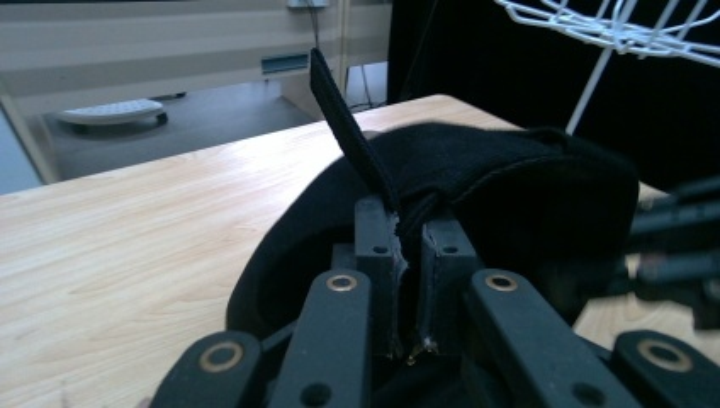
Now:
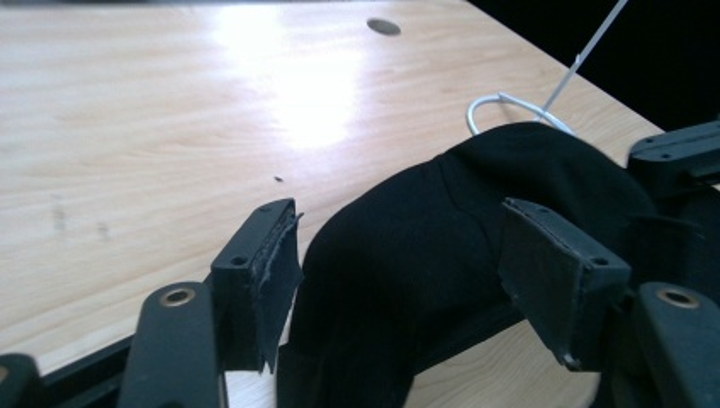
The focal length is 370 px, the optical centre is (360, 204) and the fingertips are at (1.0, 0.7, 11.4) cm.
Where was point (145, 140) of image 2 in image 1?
[150, 302]
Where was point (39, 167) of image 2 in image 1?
[50, 350]
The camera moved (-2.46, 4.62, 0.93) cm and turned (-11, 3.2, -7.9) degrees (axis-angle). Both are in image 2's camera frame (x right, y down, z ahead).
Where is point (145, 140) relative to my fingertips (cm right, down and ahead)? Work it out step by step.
Same point in image 1: (150, 302)
Lens distortion: small
Corrected for the turn = (150, 302) rotated by (11, -3.2, 7.9) degrees = (121, 200)
Shift in y = 200 - 140 = 60 px
Pixels from centre = 200 - 204 = -4 px
Depth = (focal length · move down - pixels from centre · move ahead) / shift = (370 · 4.62 - (-4) · 0.93) / 60 = (1709.4 - (-3.72)) / 60 = 1713.12 / 60 = 28.6 cm
Right of the camera ≈ -16.8 cm
Down from the camera ≈ -5.0 cm
From the fingertips = (right, down, depth) - fingertips = (-16.8, -5.0, 28.6) - (1.0, 0.7, 11.4) = (-17.8, -5.7, 17.2) cm
Would closing now pinch that exact spot? no
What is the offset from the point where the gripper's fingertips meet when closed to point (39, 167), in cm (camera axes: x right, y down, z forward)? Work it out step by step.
Same point in image 1: (50, 350)
Lens distortion: small
Corrected for the turn = (50, 350) rotated by (11, -3.2, 7.9) degrees = (16, 234)
Shift in y = 234 - 167 = 67 px
Pixels from centre = 234 - 204 = 30 px
Depth = (focal length · move down - pixels from centre · move ahead) / shift = (370 · 4.62 - 30 · 0.93) / 67 = (1709.4 - 27.9) / 67 = 1681.5 / 67 = 25.1 cm
Right of the camera ≈ -22.0 cm
Down from the camera ≈ -2.5 cm
From the fingertips = (right, down, depth) - fingertips = (-22.0, -2.5, 25.1) - (1.0, 0.7, 11.4) = (-23.0, -3.2, 13.7) cm
Would closing now pinch that exact spot? no
